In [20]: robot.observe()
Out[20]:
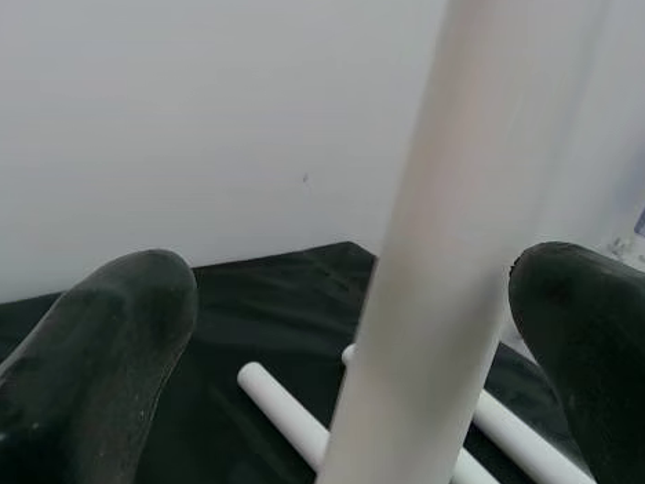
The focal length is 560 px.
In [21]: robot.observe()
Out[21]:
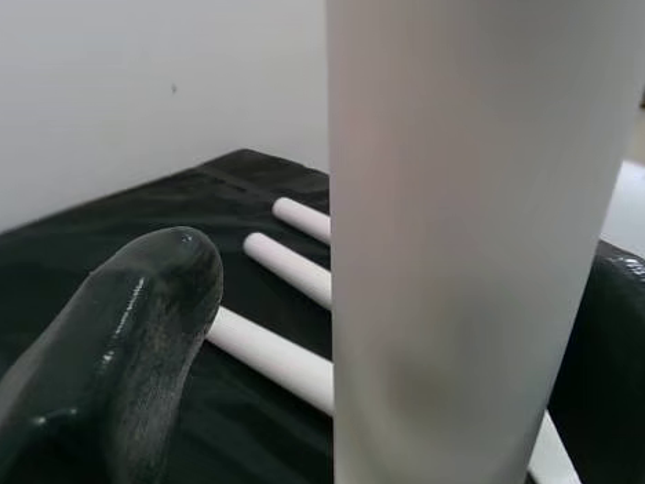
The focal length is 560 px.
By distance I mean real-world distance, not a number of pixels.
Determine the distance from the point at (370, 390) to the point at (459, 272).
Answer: roughly 1 in
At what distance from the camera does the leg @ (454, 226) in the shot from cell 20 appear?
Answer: roughly 4 in
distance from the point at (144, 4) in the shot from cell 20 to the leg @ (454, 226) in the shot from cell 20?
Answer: roughly 18 in
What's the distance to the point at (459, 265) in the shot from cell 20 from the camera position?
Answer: roughly 4 in
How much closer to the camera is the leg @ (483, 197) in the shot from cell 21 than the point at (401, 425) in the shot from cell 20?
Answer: 2 in
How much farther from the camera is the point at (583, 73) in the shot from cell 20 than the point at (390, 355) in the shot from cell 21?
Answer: 1 in
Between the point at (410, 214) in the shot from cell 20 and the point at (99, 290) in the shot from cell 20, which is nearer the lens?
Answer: the point at (99, 290) in the shot from cell 20
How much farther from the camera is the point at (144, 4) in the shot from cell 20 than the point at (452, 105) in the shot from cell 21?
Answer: 16 in
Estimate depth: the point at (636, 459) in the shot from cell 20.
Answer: roughly 3 in
